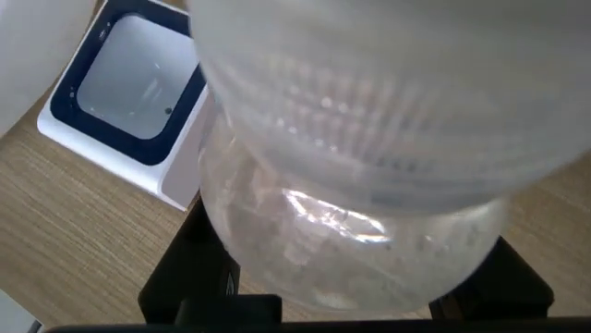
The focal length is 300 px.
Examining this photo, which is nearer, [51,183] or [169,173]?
[169,173]

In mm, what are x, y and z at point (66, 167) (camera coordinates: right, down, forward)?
(-176, 3, 232)

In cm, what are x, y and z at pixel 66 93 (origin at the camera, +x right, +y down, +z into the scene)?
(-13.6, -4.2, 18.0)

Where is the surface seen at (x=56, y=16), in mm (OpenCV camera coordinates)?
(-162, -101, 205)

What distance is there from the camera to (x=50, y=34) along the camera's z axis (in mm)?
207

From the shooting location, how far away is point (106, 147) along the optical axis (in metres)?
0.171

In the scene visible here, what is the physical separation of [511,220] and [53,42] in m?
0.346

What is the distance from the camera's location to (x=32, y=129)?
0.792ft

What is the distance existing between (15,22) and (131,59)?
70 mm

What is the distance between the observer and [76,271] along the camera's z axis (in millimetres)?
209

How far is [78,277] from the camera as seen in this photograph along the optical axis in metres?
0.208

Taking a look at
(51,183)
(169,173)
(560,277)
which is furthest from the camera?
(51,183)

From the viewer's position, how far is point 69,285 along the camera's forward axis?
0.207m

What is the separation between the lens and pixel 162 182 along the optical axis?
0.546 feet

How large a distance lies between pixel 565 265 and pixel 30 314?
36.0 cm

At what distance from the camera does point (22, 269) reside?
211mm

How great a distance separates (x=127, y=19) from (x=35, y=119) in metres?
0.132

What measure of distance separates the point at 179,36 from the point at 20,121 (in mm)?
171

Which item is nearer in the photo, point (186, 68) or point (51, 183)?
point (186, 68)

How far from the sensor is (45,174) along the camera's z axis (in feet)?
0.758

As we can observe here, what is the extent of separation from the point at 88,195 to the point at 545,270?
324 mm

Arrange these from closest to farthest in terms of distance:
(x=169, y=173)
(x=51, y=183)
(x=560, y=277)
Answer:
(x=169, y=173), (x=560, y=277), (x=51, y=183)

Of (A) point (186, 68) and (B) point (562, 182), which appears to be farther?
(B) point (562, 182)
